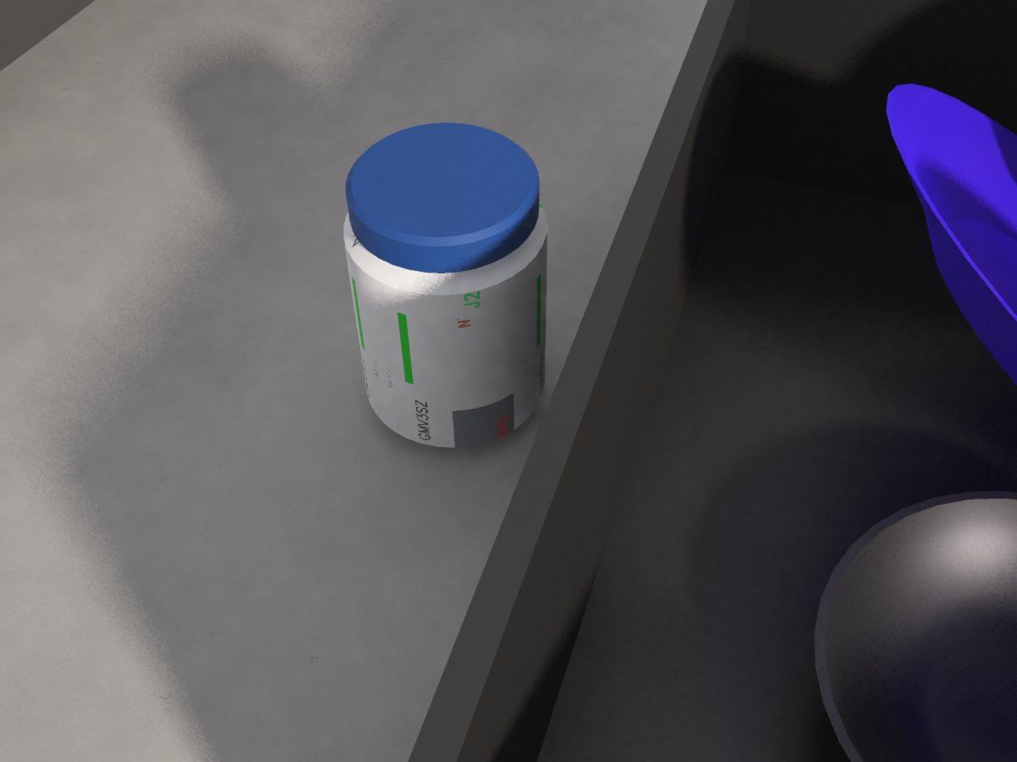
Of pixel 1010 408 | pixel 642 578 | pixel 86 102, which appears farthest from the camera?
pixel 86 102

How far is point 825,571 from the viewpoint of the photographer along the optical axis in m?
0.405

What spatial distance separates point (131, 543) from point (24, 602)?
39mm

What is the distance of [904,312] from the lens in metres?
0.486

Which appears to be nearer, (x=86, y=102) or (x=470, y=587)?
(x=470, y=587)

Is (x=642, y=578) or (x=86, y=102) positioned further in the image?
(x=86, y=102)

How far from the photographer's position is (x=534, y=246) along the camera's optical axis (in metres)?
0.395

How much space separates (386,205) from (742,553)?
0.545 feet

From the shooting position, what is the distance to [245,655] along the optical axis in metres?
0.390

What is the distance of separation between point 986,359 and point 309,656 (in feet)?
0.912

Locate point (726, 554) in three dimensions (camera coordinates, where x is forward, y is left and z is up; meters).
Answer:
(0.410, -0.074, -0.059)

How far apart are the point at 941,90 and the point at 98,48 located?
16.33 inches

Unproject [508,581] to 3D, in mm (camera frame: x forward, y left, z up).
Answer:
(267, 0, -44)

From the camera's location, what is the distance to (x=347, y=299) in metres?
0.500

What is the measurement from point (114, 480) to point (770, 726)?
243 millimetres

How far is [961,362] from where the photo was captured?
0.468m

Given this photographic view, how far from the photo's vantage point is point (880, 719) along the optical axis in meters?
0.360

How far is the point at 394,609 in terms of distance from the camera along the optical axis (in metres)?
0.401

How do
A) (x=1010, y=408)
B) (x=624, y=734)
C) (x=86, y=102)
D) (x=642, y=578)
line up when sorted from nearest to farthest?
(x=624, y=734) < (x=642, y=578) < (x=1010, y=408) < (x=86, y=102)

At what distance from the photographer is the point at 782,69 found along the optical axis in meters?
0.502

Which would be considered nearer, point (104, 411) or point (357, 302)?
point (357, 302)

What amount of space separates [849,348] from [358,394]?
0.191m

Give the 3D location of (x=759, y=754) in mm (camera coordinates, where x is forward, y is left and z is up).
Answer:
(362, -75, -112)
